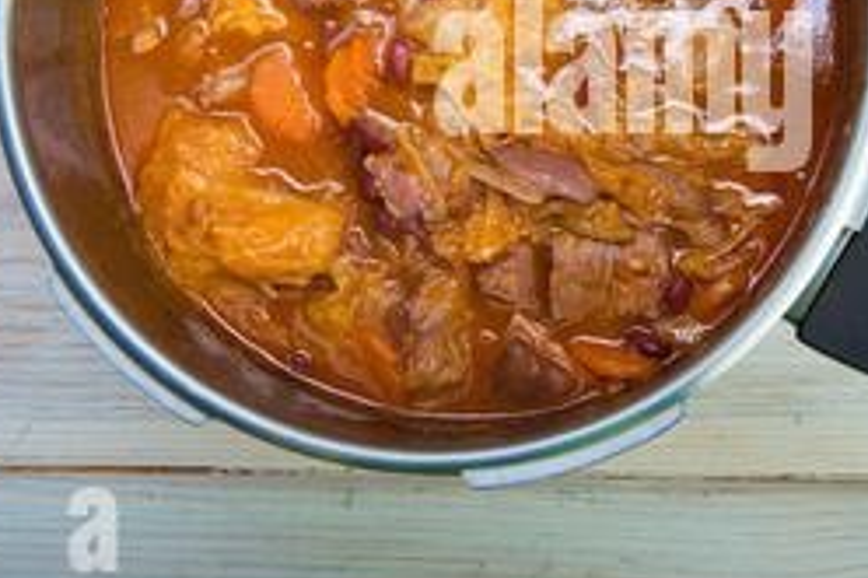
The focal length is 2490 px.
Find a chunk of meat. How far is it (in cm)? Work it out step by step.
Position in the image: (232, 208)
Edge pixels: (148, 155), (327, 271)
Span in pixels = √((327 - 148)² + (271 - 155)²) = 213 px
True span ≈ 5.5 cm
Distance from the camera = focal length · true span / span in pixels = 2490 · 5.5 / 213 = 64.3 cm
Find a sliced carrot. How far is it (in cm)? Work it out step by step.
Position in the image: (281, 99)
Edge pixels: (264, 54), (299, 141)
Span in pixels = √((299 - 264)² + (141 - 54)²) = 94 px
True span ≈ 2.4 cm
Distance from the camera = focal length · true span / span in pixels = 2490 · 2.4 / 94 = 63.6 cm
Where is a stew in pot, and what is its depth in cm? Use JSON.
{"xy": [435, 64], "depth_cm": 64.5}
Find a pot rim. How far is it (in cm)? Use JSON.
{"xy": [806, 246], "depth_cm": 60.5}
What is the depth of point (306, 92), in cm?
65.1
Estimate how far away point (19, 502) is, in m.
0.707
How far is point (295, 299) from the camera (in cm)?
65.6
